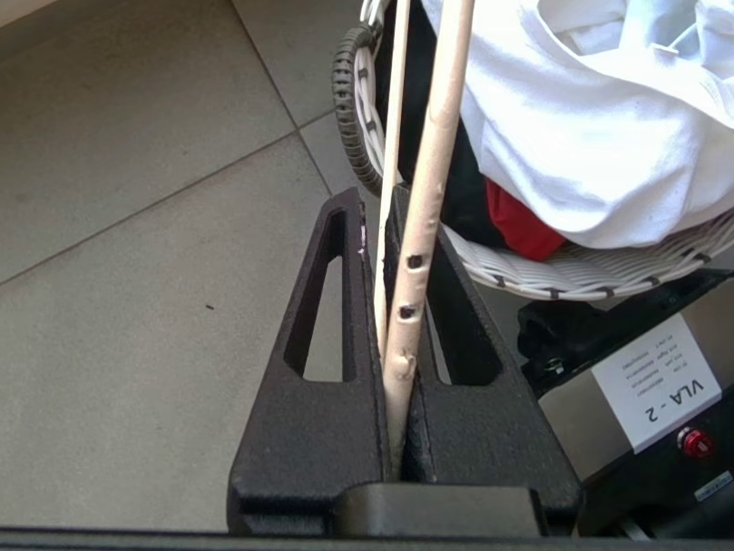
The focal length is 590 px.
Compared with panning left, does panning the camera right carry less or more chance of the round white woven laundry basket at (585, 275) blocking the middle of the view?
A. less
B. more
B.
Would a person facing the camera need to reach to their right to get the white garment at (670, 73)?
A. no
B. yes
A.
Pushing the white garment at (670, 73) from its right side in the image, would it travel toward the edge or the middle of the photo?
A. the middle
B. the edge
A.
